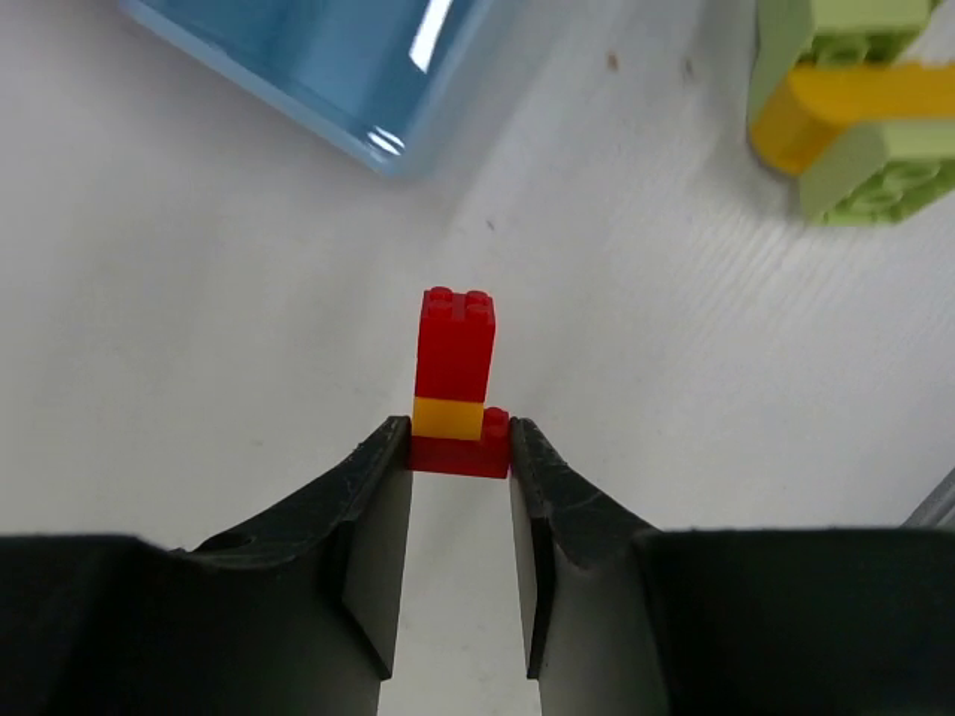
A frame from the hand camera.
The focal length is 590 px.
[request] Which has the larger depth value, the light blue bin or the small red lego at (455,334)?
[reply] light blue bin
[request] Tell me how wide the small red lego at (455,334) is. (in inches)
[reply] 0.6
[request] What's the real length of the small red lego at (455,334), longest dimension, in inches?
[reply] 0.9
